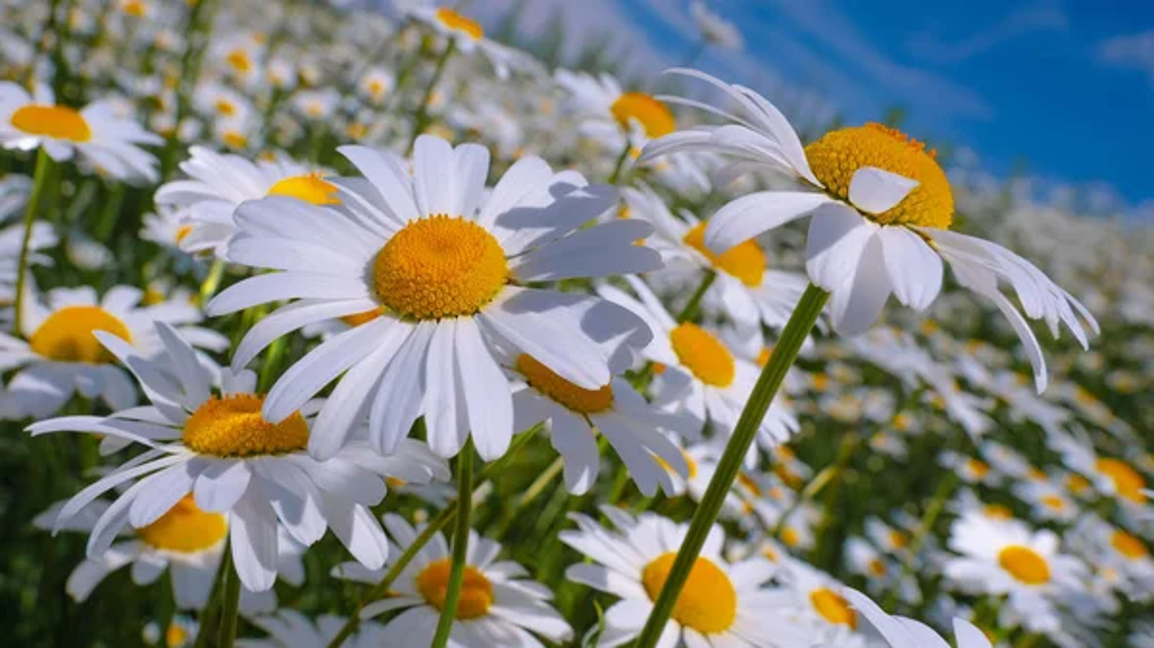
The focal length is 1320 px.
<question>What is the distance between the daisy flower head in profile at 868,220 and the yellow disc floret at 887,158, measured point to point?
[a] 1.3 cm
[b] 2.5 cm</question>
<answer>[a] 1.3 cm</answer>
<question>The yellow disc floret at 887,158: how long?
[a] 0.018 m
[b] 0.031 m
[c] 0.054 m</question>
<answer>[a] 0.018 m</answer>
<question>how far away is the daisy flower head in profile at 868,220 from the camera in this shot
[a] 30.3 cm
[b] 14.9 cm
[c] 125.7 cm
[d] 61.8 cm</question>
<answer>[b] 14.9 cm</answer>
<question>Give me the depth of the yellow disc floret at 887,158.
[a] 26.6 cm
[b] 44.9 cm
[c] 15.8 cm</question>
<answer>[c] 15.8 cm</answer>
